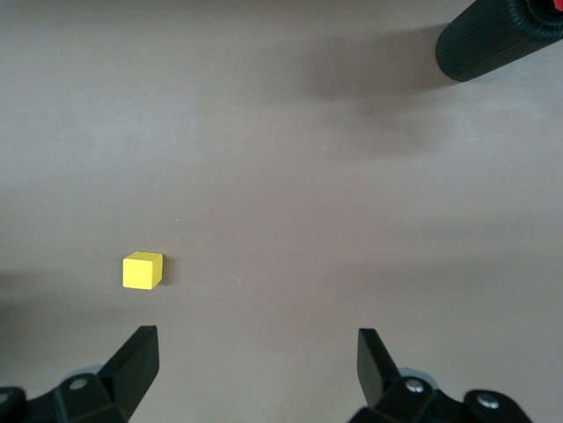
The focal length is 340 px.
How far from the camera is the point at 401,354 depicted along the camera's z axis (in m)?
0.62

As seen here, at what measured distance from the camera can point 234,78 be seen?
1.831ft

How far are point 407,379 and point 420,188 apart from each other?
20.38 inches

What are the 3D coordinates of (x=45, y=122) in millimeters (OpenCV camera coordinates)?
(-406, -153, 574)

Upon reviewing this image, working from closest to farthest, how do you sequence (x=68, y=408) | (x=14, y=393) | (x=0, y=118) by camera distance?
(x=68, y=408) → (x=14, y=393) → (x=0, y=118)

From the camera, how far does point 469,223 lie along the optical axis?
0.59m

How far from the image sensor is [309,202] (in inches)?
23.08

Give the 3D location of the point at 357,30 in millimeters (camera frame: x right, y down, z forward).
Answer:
(119, -293, 543)

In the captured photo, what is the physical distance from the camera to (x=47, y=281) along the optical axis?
617mm

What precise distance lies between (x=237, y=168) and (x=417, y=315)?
415mm

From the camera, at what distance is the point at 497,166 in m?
0.57

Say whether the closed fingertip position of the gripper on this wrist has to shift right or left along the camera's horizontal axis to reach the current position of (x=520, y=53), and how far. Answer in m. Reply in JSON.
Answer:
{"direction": "right", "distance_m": 0.295}

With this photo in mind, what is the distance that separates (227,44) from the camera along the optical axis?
550 millimetres

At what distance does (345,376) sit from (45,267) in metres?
0.59

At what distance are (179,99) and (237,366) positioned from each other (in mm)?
488

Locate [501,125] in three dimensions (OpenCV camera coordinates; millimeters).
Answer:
(363, -145, 561)

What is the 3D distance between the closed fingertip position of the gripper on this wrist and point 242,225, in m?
0.44

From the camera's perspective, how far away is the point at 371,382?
5.08 inches

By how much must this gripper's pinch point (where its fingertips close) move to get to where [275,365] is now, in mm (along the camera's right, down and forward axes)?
(-4, 224, 469)

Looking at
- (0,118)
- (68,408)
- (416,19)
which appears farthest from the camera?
(0,118)

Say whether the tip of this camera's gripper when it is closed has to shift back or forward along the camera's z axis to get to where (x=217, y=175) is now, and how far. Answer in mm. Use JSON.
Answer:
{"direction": "forward", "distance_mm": 418}

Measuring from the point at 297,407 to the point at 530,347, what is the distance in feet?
1.46

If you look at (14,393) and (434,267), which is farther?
(434,267)

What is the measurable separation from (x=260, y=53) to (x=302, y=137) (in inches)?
5.96

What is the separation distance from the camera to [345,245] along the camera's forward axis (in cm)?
59.6

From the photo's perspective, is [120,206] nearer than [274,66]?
No

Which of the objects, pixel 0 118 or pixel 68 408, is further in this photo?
pixel 0 118
